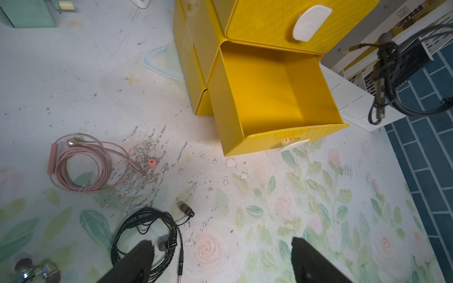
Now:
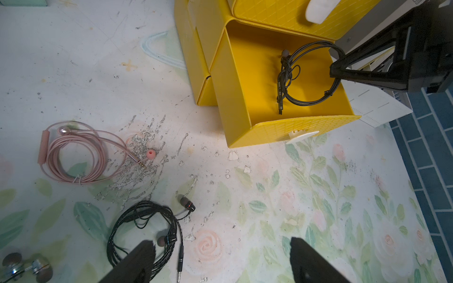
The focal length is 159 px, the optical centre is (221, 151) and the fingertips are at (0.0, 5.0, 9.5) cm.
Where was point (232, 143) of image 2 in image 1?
[227, 153]
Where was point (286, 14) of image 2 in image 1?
[274, 34]
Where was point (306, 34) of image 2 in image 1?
[295, 49]
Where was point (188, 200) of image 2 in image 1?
[188, 206]
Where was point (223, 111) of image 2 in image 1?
[219, 122]
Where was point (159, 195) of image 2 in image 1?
[160, 201]
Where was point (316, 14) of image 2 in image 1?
[302, 34]
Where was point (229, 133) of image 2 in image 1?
[225, 143]
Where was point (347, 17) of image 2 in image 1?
[333, 34]
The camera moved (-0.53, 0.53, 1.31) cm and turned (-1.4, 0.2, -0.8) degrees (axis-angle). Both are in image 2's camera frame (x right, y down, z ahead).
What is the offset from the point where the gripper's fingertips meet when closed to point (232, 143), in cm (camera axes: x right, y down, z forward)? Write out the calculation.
Match in image 1: (227, 153)
Lens distortion: small
Corrected for the turn = (227, 153) rotated by (1.4, -0.2, 0.8) degrees = (226, 149)
Parallax in x = 226 - 232 = -6 px, too small to triangulate
Estimated depth ≈ 18.8 cm
Right of the camera = (x - centre x) × depth / focal length = (232 - 221) × 18.8 / 159 = 1.3 cm
Down from the camera = (y - centre y) × depth / focal length = (143 - 151) × 18.8 / 159 = -0.9 cm
Offset = (right, down, depth) - fingertips = (1.3, -0.9, 18.8) - (0.0, 5.0, 9.5) = (1.3, -5.9, 9.3) cm
Between the fingers? no
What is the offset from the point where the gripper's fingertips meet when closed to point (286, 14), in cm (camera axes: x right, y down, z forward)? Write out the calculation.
Match in image 1: (274, 34)
Lens distortion: small
Corrected for the turn = (274, 34) rotated by (1.4, -0.2, 0.8) degrees = (276, 29)
Parallax in y = 29 - 14 = 15 px
Pixels from centre = 29 - 151 = -122 px
Depth = (focal length × move down - pixels from centre × move ahead) / parallax = (159 × 0.53 - (-122) × 1.31) / 15 = (84.27 - (-159.82)) / 15 = 244.09 / 15 = 16.3 cm
Right of the camera ≈ 6.7 cm
Down from the camera ≈ -13.2 cm
Offset = (right, down, depth) - fingertips = (6.7, -13.2, 16.3) - (0.0, 5.0, 9.5) = (6.7, -18.2, 6.8) cm
Between the fingers? no
